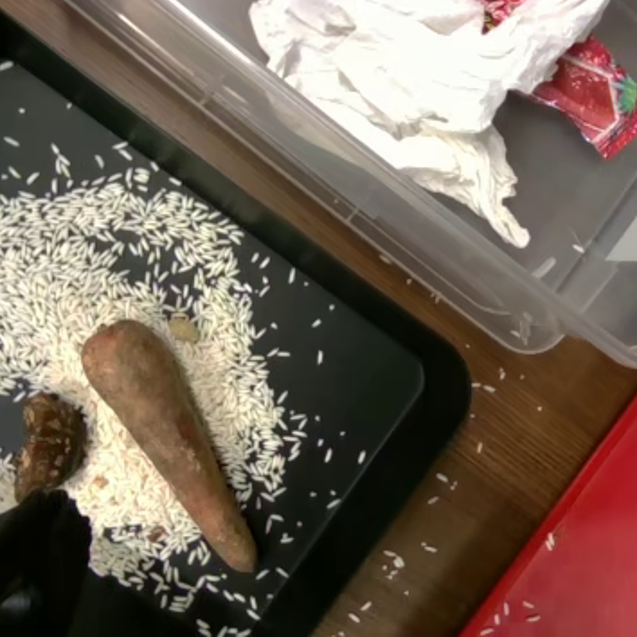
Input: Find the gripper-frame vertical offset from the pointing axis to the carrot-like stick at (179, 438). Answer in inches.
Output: down: 3.1
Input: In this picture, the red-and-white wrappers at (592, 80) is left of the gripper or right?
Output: right
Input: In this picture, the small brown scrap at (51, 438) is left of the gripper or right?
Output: left
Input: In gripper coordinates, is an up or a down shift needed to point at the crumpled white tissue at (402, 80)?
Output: up
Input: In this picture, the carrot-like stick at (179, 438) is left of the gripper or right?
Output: left
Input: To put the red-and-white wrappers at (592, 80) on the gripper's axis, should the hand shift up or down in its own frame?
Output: up
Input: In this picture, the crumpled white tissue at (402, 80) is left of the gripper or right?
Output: right
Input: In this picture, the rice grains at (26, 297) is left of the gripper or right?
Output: left
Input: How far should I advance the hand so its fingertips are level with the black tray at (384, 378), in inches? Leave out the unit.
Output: 6.6
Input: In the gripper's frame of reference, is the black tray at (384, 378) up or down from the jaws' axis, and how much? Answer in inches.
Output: down: 3.1
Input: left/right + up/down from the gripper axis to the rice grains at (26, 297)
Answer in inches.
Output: left: 5.9; down: 1.3
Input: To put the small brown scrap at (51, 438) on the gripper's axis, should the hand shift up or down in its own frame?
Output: down
